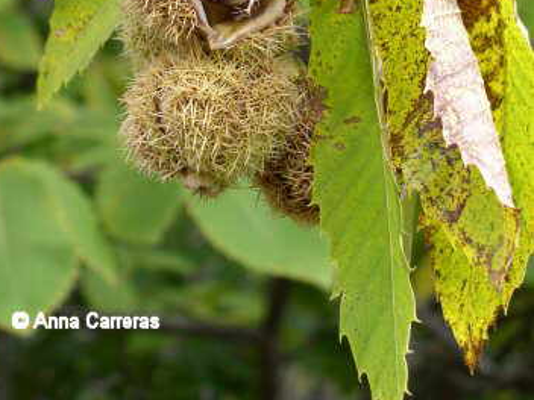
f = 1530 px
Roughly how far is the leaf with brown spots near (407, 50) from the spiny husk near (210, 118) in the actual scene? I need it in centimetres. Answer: About 6.0 cm
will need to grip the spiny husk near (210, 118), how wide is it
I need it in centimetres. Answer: About 5.2 cm
